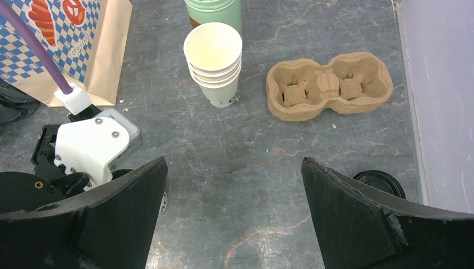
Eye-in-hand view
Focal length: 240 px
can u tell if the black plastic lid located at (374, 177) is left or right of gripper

Confirmed: right.

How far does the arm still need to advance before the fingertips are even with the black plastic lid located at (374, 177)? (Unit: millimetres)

The black plastic lid located at (374, 177): 126 mm.

